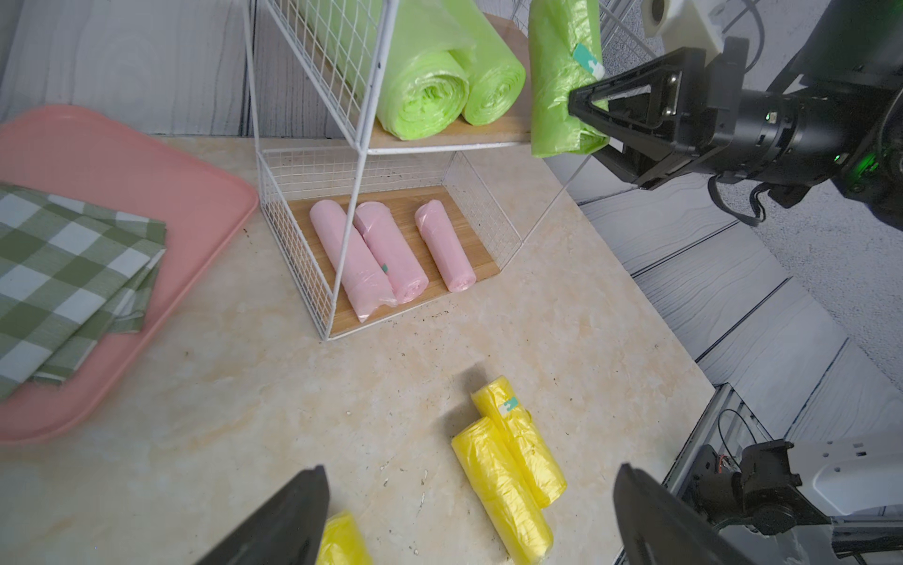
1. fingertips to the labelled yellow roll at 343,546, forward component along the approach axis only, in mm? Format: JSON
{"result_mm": 76}
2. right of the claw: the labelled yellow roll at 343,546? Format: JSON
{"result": false}
